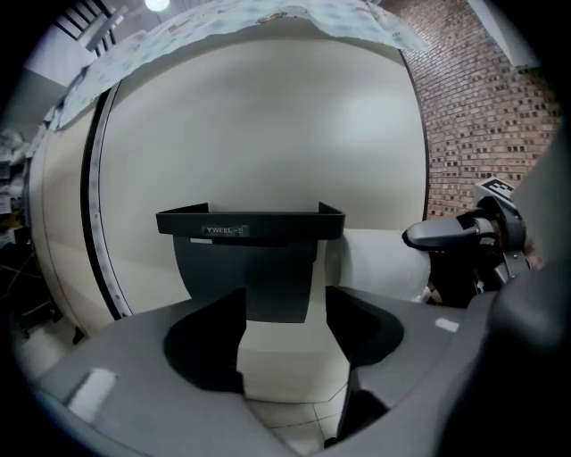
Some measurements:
How far does the camera sit from the holder at (251, 224)? Reply in plain English. Depth: 9.7 centimeters.
How far does the camera sit from the spot at (383, 142)? Reply in plain English. Depth: 17.3 centimeters.
How far does the camera sit from the spot at (211, 170)? Reply in plain English. Depth: 18.7 centimeters.
How far does the camera sit from the spot at (337, 200)? Reply in plain English. Depth: 19.4 centimeters.
How far does the camera sit from the spot at (322, 334)? Reply in plain English. Depth: 24.6 centimeters.
How far does the camera sit from the spot at (287, 336)? Reply in plain English. Depth: 24.8 centimeters.
Which is closer: the spot at (268, 312), the spot at (285, 104)? Reply in plain English. The spot at (268, 312) sits closer.
I want to know how far the holder at (251, 224) is from the spot at (383, 142). Reply in plain English. Somewhere around 24.4 centimeters.
